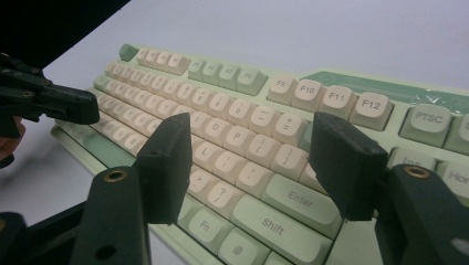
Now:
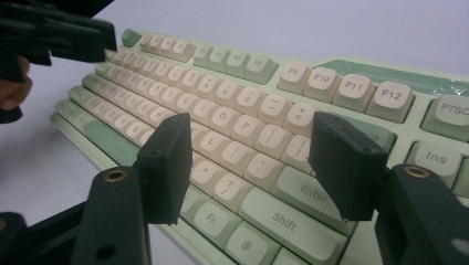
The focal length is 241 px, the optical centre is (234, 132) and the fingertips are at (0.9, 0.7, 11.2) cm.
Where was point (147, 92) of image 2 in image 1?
[144, 104]
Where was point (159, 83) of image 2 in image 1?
[156, 96]
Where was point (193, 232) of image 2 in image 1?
[188, 239]
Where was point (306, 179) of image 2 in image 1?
[294, 185]
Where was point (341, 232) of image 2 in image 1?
[326, 235]
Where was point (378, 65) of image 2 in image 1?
[361, 76]
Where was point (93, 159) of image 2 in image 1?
[92, 170]
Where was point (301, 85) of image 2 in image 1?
[288, 96]
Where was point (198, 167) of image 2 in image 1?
[192, 176]
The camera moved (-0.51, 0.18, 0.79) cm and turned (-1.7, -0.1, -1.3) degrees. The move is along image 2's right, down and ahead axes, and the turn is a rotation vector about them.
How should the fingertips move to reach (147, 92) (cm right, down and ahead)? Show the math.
Same point in image 1: (144, 104)
Lens distortion: small
Corrected for the turn = (144, 104) rotated by (1.7, 0.1, 1.3) degrees = (145, 95)
Shift in y = 95 - 92 = 3 px, too small to triangulate
Depth ≈ 20.4 cm
Right of the camera = (x - centre x) × depth / focal length = (147 - 234) × 20.4 / 241 = -7.4 cm
Down from the camera = (y - centre y) × depth / focal length = (92 - 132) × 20.4 / 241 = -3.4 cm
From the fingertips = (right, down, depth) - fingertips = (-7.4, -3.4, 20.4) - (0.9, 0.7, 11.2) = (-8.3, -4.1, 9.2) cm
Would closing now pinch that exact spot? no
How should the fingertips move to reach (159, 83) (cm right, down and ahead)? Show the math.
Same point in image 1: (156, 96)
Lens distortion: small
Corrected for the turn = (156, 96) rotated by (1.7, 0.1, 1.3) degrees = (157, 87)
Shift in y = 87 - 83 = 4 px, too small to triangulate
Depth ≈ 20.4 cm
Right of the camera = (x - centre x) × depth / focal length = (159 - 234) × 20.4 / 241 = -6.3 cm
Down from the camera = (y - centre y) × depth / focal length = (83 - 132) × 20.4 / 241 = -4.1 cm
From the fingertips = (right, down, depth) - fingertips = (-6.3, -4.1, 20.4) - (0.9, 0.7, 11.2) = (-7.2, -4.8, 9.2) cm
Would closing now pinch that exact spot? no
